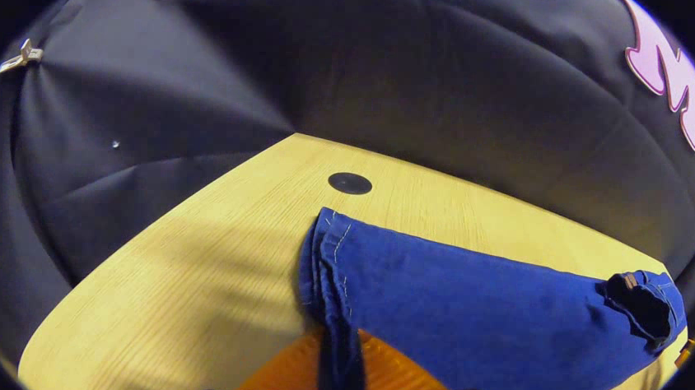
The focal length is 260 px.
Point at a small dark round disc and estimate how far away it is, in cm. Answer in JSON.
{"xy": [349, 182], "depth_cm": 32.5}
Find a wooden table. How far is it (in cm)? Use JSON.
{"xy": [172, 291], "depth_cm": 15.1}
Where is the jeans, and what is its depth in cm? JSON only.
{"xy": [478, 308], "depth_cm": 17.8}
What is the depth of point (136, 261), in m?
0.16
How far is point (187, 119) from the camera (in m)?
0.33
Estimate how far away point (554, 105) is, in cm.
23.4
